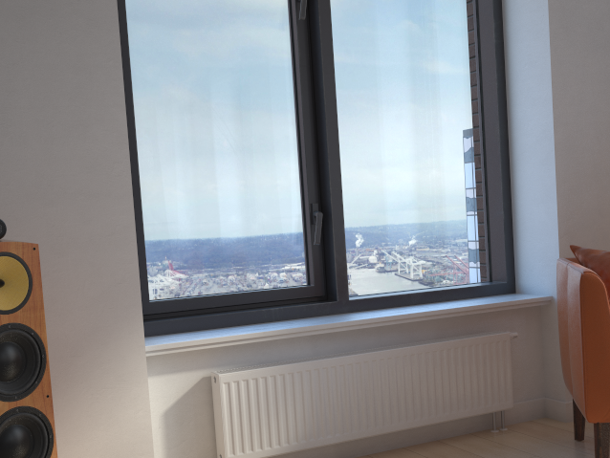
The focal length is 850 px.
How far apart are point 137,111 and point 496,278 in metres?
1.94

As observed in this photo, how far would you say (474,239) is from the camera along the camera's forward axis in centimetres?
426

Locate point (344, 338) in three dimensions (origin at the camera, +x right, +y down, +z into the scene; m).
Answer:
(0.17, 0.47, 3.60)

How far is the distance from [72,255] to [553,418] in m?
2.36

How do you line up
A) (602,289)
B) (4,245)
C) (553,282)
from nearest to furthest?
1. (4,245)
2. (602,289)
3. (553,282)

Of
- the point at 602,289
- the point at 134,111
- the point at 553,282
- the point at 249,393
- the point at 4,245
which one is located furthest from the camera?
the point at 553,282

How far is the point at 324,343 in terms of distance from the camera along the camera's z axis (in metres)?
3.56

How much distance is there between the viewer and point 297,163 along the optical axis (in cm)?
387

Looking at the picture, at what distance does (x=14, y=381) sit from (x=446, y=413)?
1.93 meters

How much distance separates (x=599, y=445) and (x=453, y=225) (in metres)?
1.57

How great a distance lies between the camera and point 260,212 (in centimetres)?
380

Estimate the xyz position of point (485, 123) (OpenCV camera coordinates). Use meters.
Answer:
(0.91, -0.53, 4.28)

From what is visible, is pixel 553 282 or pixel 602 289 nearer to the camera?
pixel 602 289

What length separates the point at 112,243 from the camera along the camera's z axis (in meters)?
3.07

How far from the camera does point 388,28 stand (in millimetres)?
4082

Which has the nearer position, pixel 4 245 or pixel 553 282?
pixel 4 245

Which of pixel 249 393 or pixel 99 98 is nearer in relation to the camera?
pixel 99 98

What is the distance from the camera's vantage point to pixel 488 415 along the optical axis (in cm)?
388

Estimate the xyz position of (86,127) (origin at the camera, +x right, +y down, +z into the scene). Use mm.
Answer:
(-753, -348, 3045)

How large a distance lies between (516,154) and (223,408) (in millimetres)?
1941

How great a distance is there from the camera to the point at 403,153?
4.10 metres

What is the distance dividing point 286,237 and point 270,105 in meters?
0.59

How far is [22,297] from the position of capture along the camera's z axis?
8.09ft
